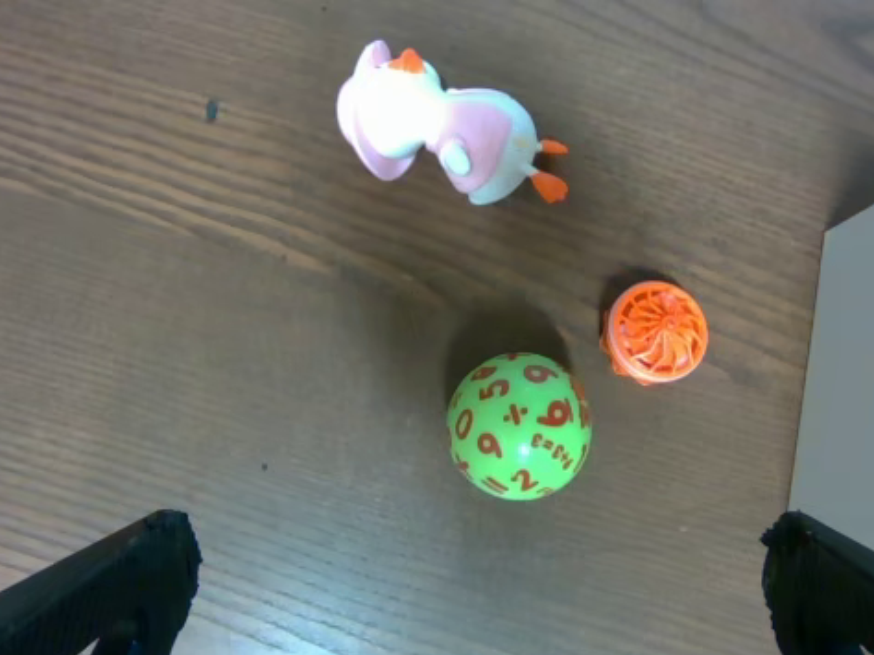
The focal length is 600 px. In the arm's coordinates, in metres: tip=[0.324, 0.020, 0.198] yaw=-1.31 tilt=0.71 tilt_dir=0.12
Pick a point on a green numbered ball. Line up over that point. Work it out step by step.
Green numbered ball: pixel (517, 421)
Where the gripper would land: (416, 503)
Gap right in the picture ~ 0.037 m
Gap up in the picture ~ 0.035 m
Picture right, in the arm's axes = (cos(yaw), sin(yaw)) = (cos(-1.31), sin(-1.31)) = (0.258, -0.966)
Picture up, in the arm's axes = (-sin(yaw), cos(yaw)) = (0.966, 0.258)
Move = gap right * picture right + gap up * picture up = 0.037 * (0.258, -0.966) + 0.035 * (0.966, 0.258) = (0.043, -0.027) m
New position = tip + move = (0.324, 0.020) + (0.043, -0.027) = (0.367, -0.007) m
Length of the move = sqrt(0.043**2 + (-0.027)**2) = 0.051 m
Lined up before the move (within 0.02 m)? 0.051 >= 0.02, so no
